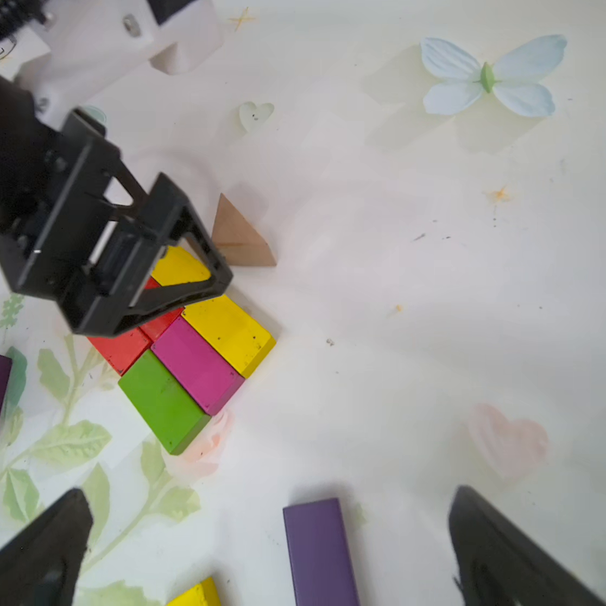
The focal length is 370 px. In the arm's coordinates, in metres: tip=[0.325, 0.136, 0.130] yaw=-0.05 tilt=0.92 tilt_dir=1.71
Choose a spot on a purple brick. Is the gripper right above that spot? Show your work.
Purple brick: pixel (320, 553)
Spot straight below the gripper: (322, 488)
Error right in the picture ≈ -0.001 m
Error up in the picture ≈ -0.026 m
Picture right, in the arm's axes = (cos(yaw), sin(yaw)) = (cos(-0.05), sin(-0.05)) = (0.999, -0.050)
Picture up, in the arm's axes = (-sin(yaw), cos(yaw)) = (0.050, 0.999)
Move = error right * picture right + error up * picture up = -0.001 * (0.999, -0.050) + (-0.026) * (0.050, 0.999) = (-0.002, -0.026) m
Goal = tip + move = (0.325, 0.136) + (-0.002, -0.026) = (0.323, 0.110) m
Distance to move = sqrt((-0.002)^2 + (-0.026)^2) = 0.026 m
Lined up (within 0.02 m)? 0.026 >= 0.02, so no
